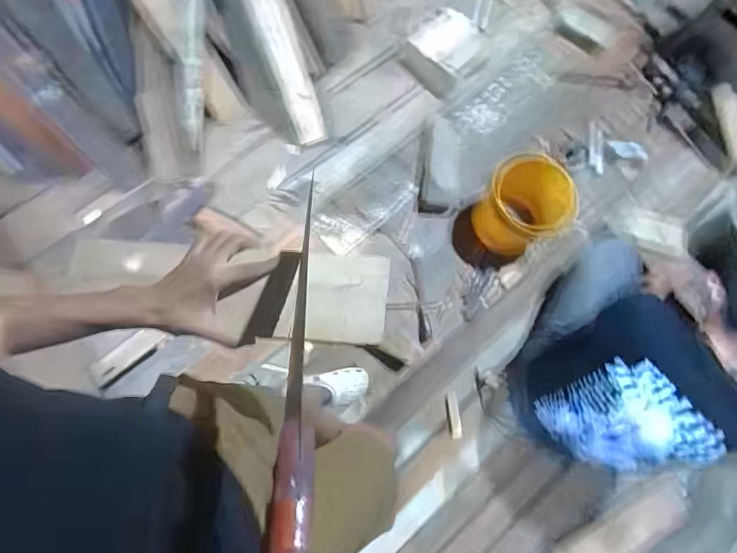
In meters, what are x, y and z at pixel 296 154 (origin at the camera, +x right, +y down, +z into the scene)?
(-0.257, -0.435, 1.534)

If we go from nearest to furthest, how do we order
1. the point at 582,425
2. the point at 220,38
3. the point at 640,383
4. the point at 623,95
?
1. the point at 640,383
2. the point at 582,425
3. the point at 220,38
4. the point at 623,95

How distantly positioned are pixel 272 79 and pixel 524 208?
3.252 ft

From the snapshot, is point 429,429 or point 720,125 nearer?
point 429,429

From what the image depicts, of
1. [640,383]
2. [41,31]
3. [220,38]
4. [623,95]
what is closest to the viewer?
[640,383]

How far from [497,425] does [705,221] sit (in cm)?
96.1

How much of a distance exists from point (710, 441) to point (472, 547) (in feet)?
2.20

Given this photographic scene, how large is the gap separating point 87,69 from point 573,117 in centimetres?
164.8

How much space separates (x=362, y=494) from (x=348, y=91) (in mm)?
1425

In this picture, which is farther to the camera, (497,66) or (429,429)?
(497,66)

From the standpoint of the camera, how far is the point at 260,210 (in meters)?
1.50

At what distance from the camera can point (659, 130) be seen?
159.1cm

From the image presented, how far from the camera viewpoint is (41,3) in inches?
43.79

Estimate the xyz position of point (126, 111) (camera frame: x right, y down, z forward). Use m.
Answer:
(-0.810, -0.552, 1.438)

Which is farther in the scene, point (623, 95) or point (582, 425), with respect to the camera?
point (623, 95)

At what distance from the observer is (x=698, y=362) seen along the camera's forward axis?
1007 mm

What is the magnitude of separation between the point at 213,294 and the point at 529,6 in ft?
6.09

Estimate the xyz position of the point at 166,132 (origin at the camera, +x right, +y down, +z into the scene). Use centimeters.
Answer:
(-71.3, -51.0, 151.7)

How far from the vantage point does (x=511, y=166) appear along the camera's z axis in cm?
145.6

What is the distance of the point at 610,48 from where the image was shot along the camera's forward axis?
66.18 inches

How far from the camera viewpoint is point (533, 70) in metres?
1.63

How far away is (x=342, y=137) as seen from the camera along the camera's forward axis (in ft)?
5.16

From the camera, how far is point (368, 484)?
651mm
